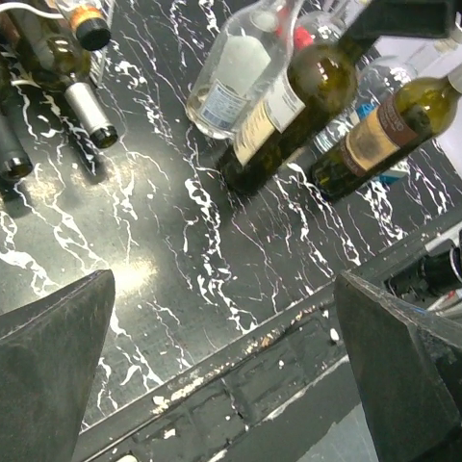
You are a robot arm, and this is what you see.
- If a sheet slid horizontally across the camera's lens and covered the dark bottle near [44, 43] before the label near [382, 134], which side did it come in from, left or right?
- left
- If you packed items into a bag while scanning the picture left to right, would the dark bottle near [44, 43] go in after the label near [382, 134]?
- no
